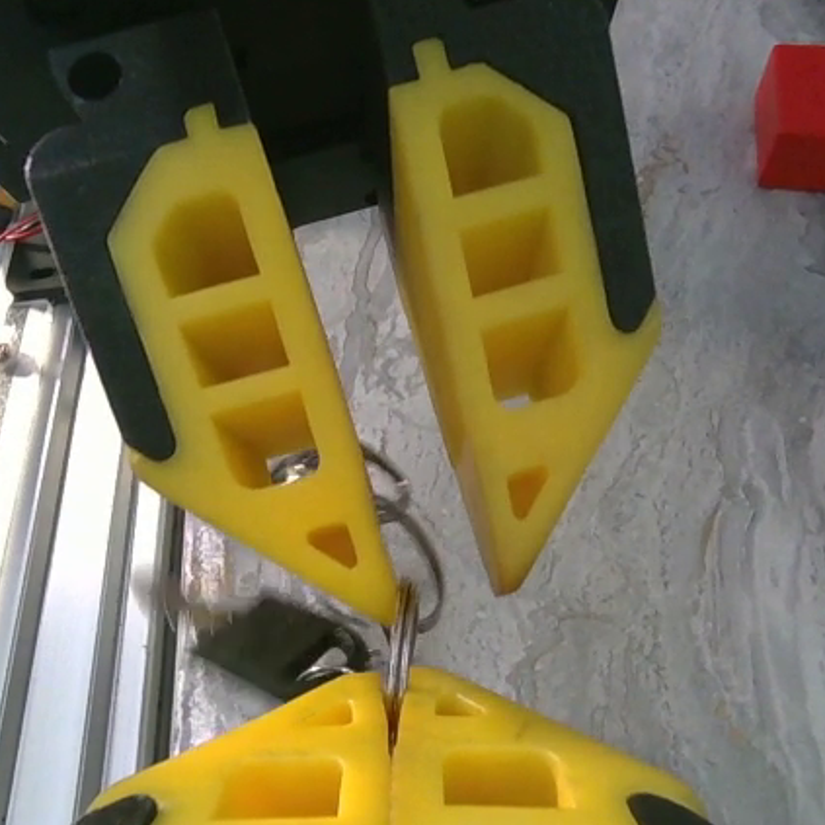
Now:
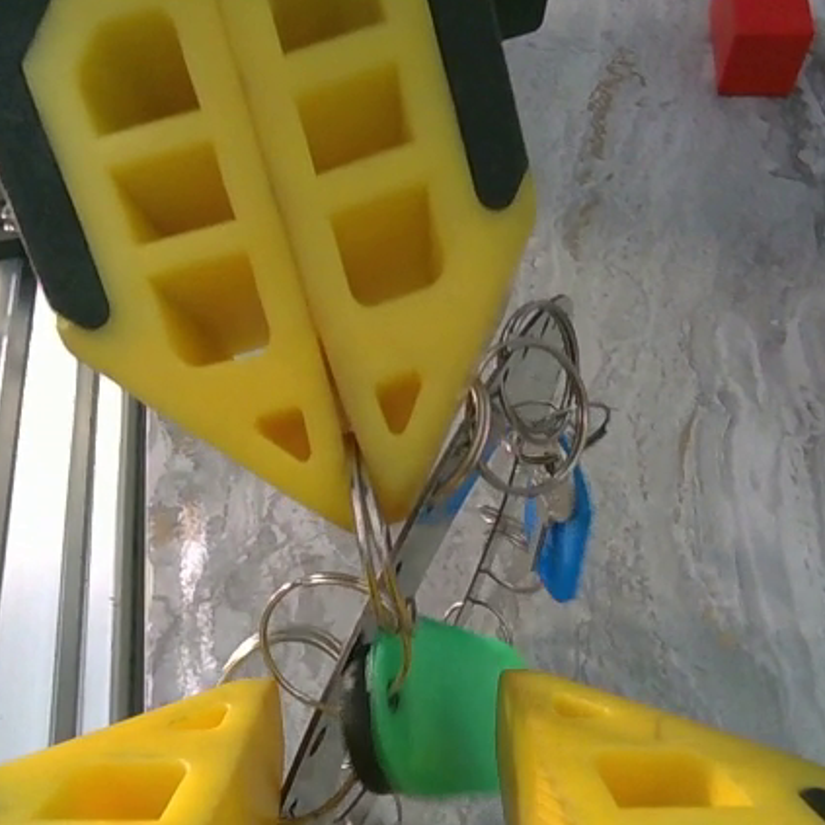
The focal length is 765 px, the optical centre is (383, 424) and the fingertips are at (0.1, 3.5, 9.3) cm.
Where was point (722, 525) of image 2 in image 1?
[740, 620]
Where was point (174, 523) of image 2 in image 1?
[211, 579]
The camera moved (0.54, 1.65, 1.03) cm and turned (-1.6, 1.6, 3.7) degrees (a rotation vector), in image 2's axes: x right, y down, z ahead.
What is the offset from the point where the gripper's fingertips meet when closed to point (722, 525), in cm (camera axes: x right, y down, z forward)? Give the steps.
Same point in image 1: (740, 620)
Lens distortion: small
Corrected for the turn = (740, 620) rotated by (1.6, -1.6, -3.7) degrees = (723, 573)
Parallax in y = 573 - 525 = 48 px
Pixels from centre = 573 - 424 = 149 px
Depth = (focal length * move down - pixels from centre * move ahead) / parallax = (765 * 1.65 - 149 * 1.03) / 48 = (1262.25 - 153.47) / 48 = 1108.78 / 48 = 23.1 cm
Right of the camera = (x - centre x) * depth / focal length = (722 - 383) * 23.1 / 765 = 10.2 cm
Down from the camera = (y - centre y) * depth / focal length = (525 - 424) * 23.1 / 765 = 3.0 cm
Offset = (right, down, depth) - fingertips = (10.2, 3.0, 23.1) - (0.1, 3.5, 9.3) = (10.1, -0.5, 13.8) cm
Would the fingertips close on that exact spot? no
